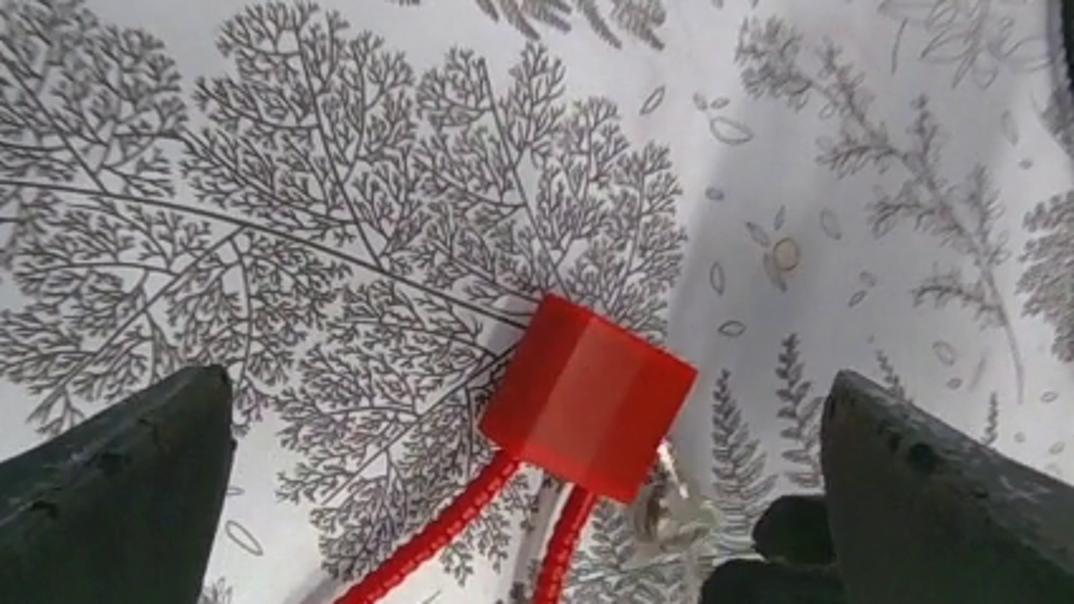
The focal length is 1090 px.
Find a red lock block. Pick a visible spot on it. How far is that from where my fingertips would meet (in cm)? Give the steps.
Where the fingertips would meet: pixel (517, 391), depth ≈ 14.9 cm
Red lock block: pixel (585, 408), depth ≈ 20.5 cm
Ahead = object depth − fingertip depth = 20.5 − 14.9 = 5.6 cm
Right of the fingertips ≈ 1.2 cm
Down from the fingertips ≈ 1.0 cm
Distance = √(ahead² + right² + down²) = √(5.6² + 1.2² + 1.0²) = 5.8 cm
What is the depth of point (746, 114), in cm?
23.7
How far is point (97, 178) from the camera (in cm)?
17.9
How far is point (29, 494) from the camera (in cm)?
9.6
